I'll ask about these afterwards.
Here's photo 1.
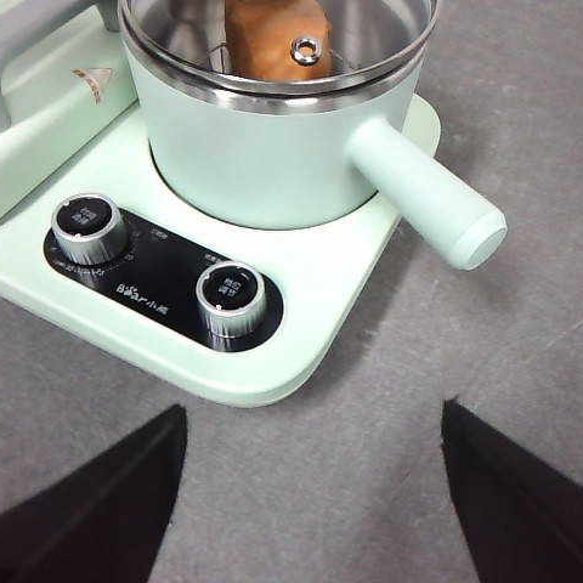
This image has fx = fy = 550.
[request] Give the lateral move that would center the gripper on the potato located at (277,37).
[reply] 0.019 m to the left.
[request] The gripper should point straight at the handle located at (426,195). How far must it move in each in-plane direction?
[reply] 0.050 m to the right; 0.022 m up.
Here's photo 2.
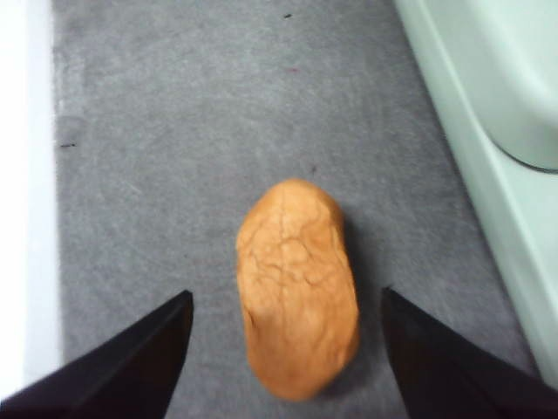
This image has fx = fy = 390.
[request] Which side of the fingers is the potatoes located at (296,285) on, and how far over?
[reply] 0.003 m to the right.
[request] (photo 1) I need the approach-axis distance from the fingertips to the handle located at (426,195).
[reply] ~0.141 m.
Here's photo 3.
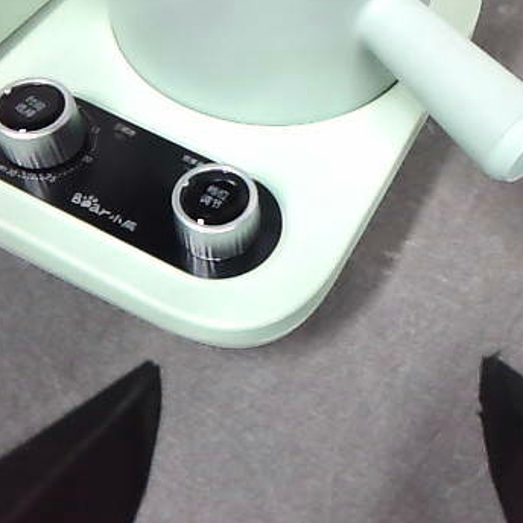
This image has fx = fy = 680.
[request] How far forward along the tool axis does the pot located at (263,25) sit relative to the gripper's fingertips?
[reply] ~0.164 m.
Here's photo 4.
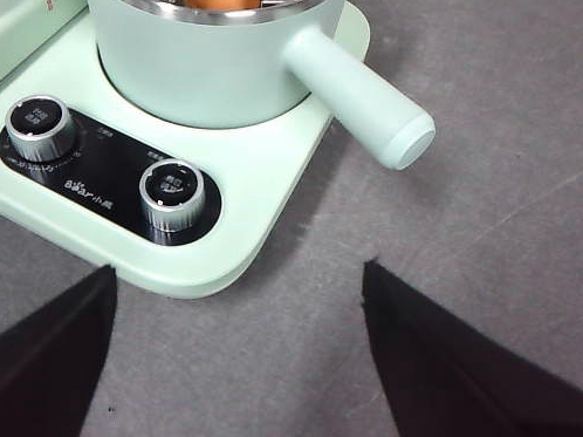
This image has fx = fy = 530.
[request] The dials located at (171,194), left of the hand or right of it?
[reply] Left.
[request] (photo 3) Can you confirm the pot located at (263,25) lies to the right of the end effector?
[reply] Nope.
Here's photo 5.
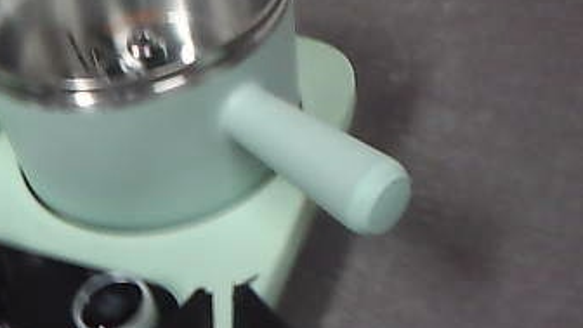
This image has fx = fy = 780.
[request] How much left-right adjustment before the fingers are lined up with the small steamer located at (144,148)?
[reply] 0.032 m to the left.
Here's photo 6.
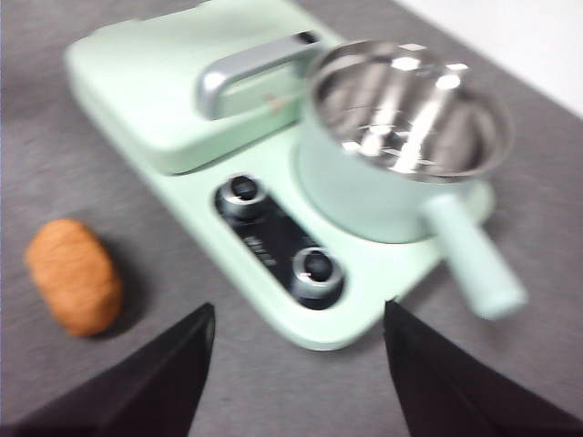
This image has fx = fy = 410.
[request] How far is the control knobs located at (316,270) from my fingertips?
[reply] ~0.170 m.
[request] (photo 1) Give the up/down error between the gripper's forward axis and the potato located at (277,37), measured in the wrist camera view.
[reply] 0.091 m up.
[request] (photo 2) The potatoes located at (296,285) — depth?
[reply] ~0.153 m.
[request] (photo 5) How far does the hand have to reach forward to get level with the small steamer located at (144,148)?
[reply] ~0.206 m.
